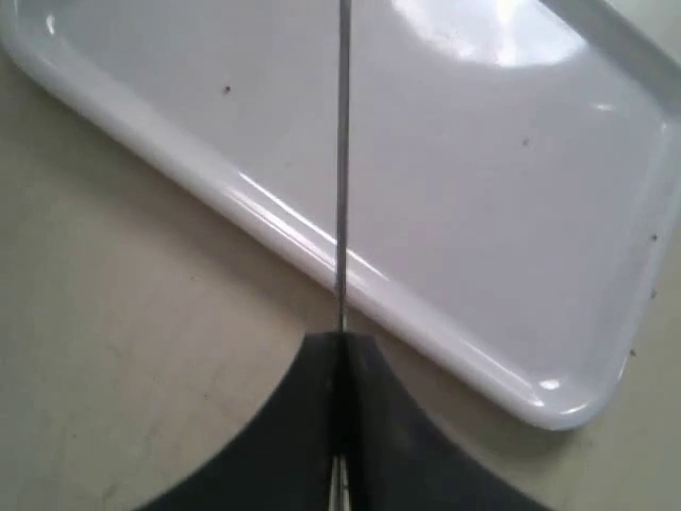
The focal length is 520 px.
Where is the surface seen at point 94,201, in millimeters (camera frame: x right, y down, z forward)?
(-78, -10, 169)

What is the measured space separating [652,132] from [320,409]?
236 millimetres

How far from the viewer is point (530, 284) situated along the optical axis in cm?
20.8

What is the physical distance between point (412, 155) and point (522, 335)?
0.267 feet

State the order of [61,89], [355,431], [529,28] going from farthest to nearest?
[529,28]
[61,89]
[355,431]

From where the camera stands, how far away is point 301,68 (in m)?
0.201

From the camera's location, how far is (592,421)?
0.202m

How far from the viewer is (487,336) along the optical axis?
197 millimetres

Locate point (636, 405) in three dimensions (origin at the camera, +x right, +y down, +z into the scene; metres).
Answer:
(0.118, 0.069, 0.210)

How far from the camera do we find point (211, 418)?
163 millimetres

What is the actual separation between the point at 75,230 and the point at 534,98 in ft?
0.626

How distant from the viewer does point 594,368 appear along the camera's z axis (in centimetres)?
20.2

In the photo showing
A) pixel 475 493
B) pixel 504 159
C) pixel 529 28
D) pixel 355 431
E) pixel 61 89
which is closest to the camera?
pixel 475 493

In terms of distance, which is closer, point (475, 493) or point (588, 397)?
point (475, 493)

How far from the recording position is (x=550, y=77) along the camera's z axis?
23.8cm

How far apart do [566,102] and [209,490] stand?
0.229m

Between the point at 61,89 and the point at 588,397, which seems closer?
the point at 61,89

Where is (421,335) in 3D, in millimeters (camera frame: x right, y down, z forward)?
(29, 36, 181)

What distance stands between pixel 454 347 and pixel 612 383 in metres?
0.065

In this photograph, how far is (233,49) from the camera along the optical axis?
7.68 inches

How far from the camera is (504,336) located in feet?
0.652

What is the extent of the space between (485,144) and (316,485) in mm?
181
